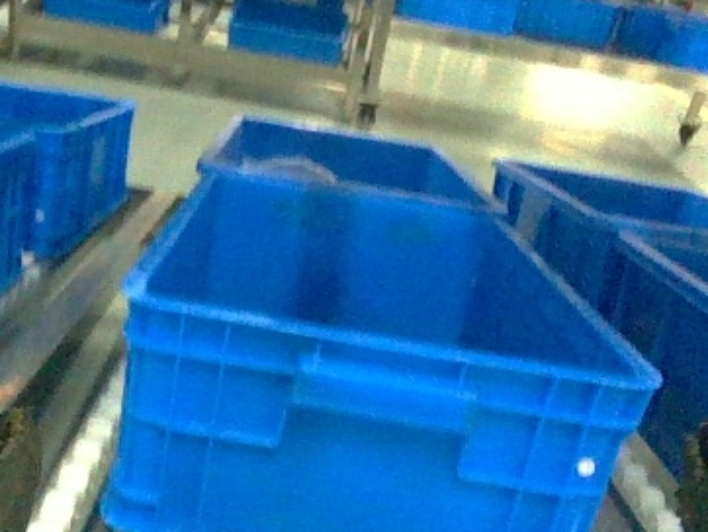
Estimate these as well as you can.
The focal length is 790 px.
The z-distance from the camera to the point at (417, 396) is 0.433 m.
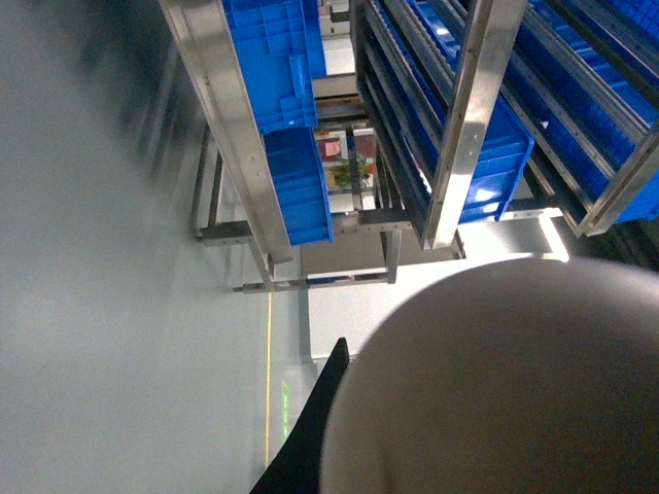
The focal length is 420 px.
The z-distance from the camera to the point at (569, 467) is 0.067 m.
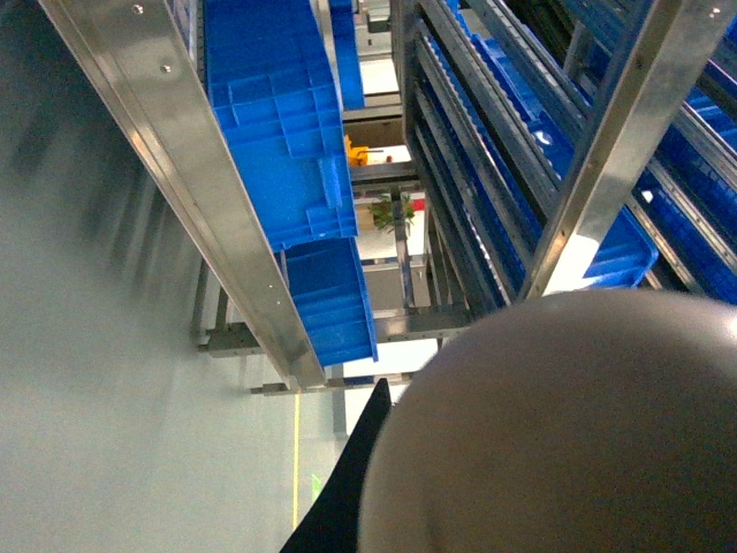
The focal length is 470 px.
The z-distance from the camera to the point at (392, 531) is 0.081 m.
